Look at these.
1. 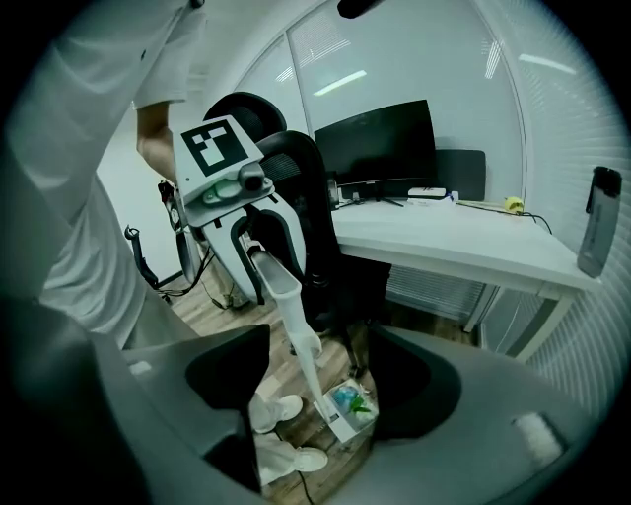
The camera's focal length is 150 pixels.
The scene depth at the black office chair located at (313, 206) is 308 millimetres.
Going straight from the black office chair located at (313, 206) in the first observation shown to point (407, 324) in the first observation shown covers 1000 millimetres.
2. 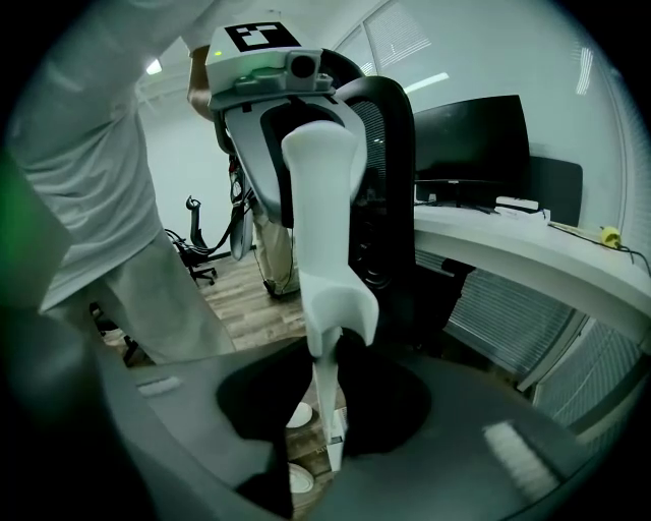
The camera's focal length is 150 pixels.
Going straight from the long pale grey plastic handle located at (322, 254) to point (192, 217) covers 2211 millimetres.
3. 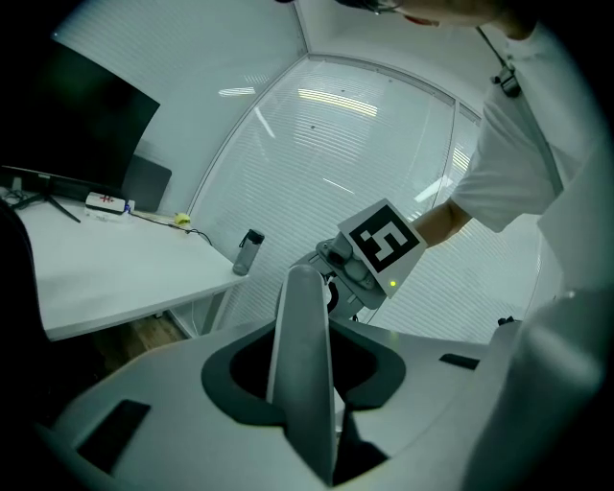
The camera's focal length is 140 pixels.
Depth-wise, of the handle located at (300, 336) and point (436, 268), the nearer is the handle located at (300, 336).
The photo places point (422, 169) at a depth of 533 millimetres.
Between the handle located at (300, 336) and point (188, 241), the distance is 731 millimetres.
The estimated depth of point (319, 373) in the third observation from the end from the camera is 694 millimetres.
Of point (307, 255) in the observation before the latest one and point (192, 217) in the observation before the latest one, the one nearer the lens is point (307, 255) in the observation before the latest one.
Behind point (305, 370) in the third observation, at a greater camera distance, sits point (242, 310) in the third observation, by 627 millimetres.
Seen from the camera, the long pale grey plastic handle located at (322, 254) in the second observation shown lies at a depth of 60 millimetres.
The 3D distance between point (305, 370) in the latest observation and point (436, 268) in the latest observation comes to 743 millimetres.
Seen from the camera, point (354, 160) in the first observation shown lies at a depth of 674 millimetres.
